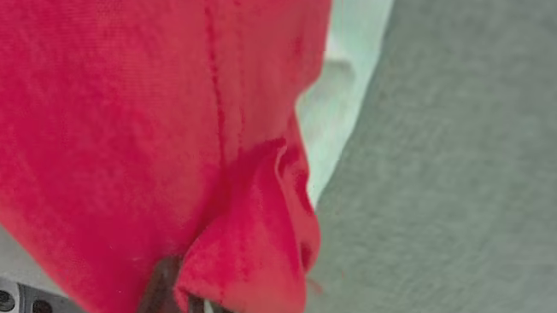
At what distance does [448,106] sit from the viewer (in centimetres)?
11.0

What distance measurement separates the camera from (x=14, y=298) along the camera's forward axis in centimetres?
34.6

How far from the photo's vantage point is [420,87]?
4.25 inches

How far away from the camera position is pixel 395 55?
0.345 feet

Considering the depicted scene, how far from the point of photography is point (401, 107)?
0.110 meters

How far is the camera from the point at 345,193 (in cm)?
11.9

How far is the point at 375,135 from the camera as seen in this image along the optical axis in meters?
0.112
